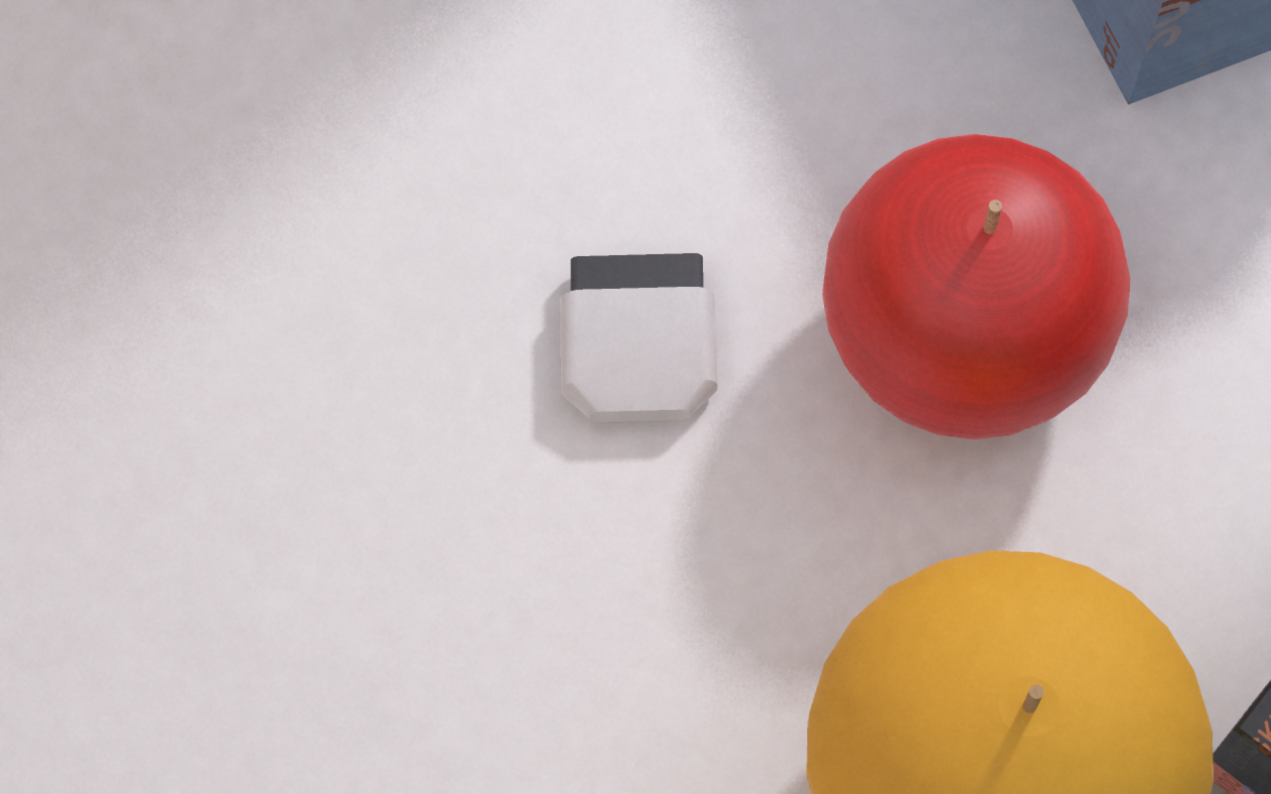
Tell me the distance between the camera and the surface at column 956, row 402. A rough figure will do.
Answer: 51 centimetres
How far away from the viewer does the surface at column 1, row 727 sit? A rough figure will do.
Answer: 53 centimetres
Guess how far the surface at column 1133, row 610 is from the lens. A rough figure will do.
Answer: 47 centimetres
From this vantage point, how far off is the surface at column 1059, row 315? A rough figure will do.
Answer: 50 centimetres
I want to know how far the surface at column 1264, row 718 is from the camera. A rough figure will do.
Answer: 48 centimetres
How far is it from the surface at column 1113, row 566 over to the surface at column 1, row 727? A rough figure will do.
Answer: 23 centimetres
